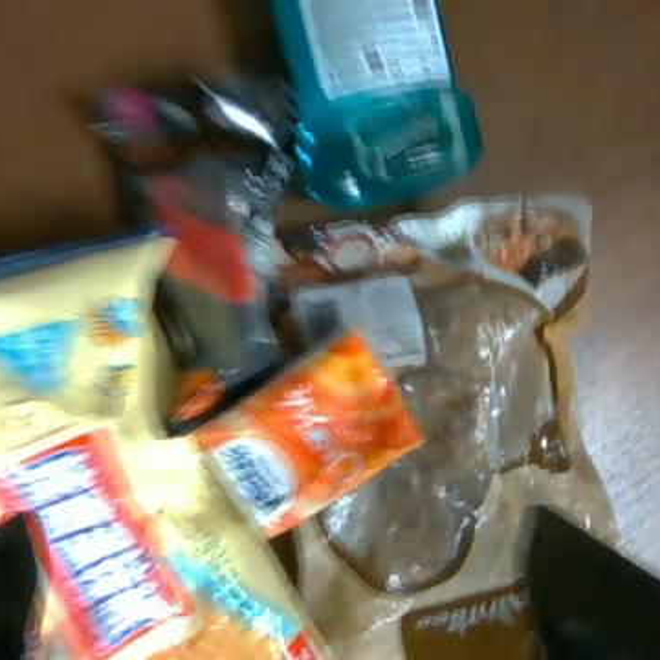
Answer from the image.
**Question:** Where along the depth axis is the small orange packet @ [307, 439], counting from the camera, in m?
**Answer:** 0.224m

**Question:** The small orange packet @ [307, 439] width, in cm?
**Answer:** 5.1cm

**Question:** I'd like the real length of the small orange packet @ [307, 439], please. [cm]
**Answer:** 7.4cm

